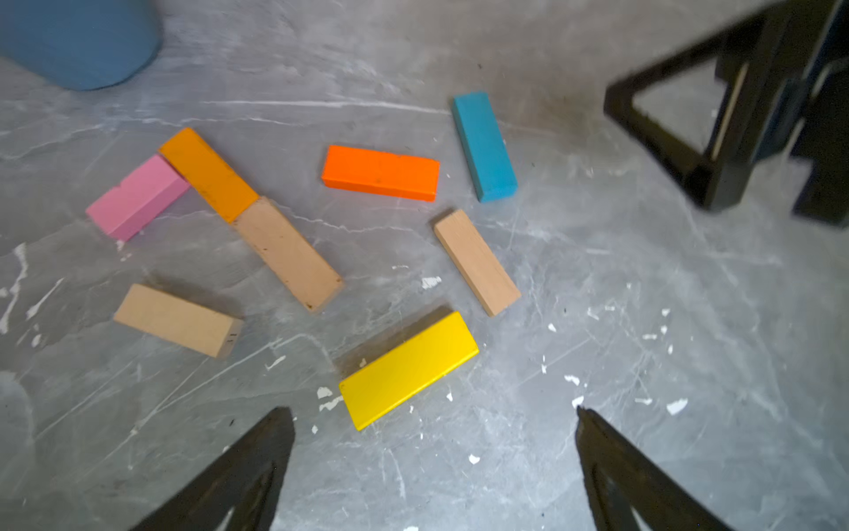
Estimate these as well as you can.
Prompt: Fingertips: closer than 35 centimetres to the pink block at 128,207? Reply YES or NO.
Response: YES

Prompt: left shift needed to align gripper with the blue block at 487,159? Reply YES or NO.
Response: NO

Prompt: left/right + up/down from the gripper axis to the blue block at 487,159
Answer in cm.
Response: To center the blue block at 487,159 on the tool axis, the gripper moves 4.9 centimetres to the right and 4.6 centimetres up.

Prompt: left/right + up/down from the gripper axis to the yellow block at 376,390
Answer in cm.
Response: Move the gripper 3.2 centimetres to the left and 6.7 centimetres down.

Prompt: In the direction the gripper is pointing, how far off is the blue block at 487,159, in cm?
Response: 18.2 centimetres more.

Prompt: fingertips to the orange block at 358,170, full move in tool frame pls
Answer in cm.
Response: Measured from the fingertips in the gripper's frame, the orange block at 358,170 lies 5.3 centimetres to the left, 4.0 centimetres up and 17.2 centimetres forward.

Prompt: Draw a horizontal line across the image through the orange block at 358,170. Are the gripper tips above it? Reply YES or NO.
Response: NO.

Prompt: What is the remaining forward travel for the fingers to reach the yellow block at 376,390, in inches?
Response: 2.7 inches along the approach axis.

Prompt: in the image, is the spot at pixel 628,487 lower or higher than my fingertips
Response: The spot at pixel 628,487 is lower in the image.

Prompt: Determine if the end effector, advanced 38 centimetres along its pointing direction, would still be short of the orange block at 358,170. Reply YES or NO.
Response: NO

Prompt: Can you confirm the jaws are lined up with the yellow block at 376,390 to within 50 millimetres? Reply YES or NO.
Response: NO

